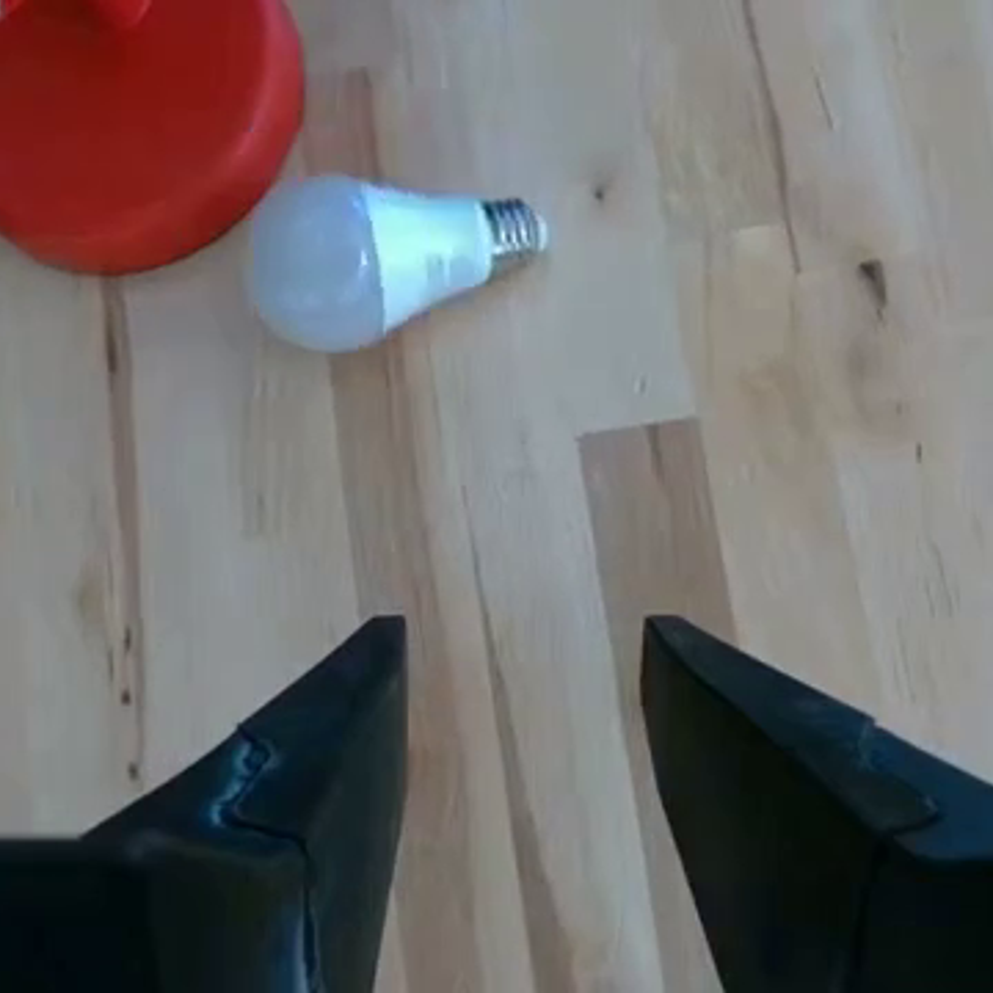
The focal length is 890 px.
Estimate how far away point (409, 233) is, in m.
0.29
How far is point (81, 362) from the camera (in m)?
0.35
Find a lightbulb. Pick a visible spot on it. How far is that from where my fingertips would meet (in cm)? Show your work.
Where the fingertips would meet: pixel (533, 650), depth ≈ 10.9 cm
Lightbulb: pixel (370, 257), depth ≈ 28.6 cm
Ahead = object depth − fingertip depth = 28.6 − 10.9 = 17.7 cm
Right of the fingertips ≈ -3.5 cm
Down from the fingertips ≈ -9.6 cm
Total distance = √(ahead² + right² + down²) = √(17.7² + (-3.5)² + (-9.6)²) = 20.4 cm
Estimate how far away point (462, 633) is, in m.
0.32
